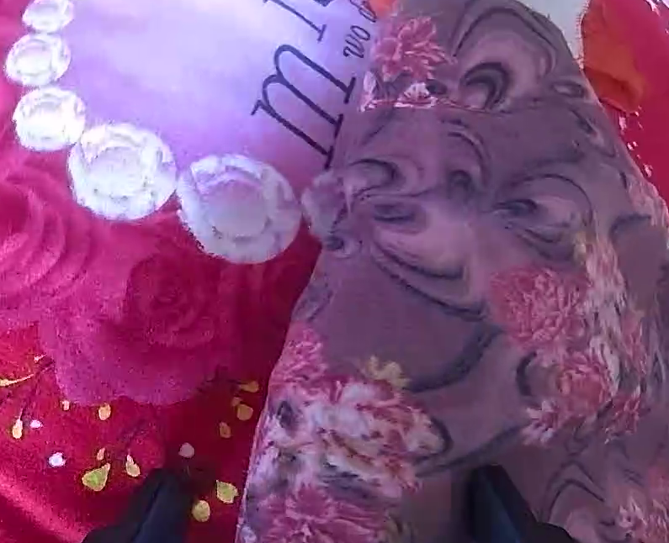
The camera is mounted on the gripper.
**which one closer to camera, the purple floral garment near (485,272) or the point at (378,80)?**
the purple floral garment near (485,272)

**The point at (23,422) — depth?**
103mm

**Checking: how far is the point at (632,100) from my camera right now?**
263mm

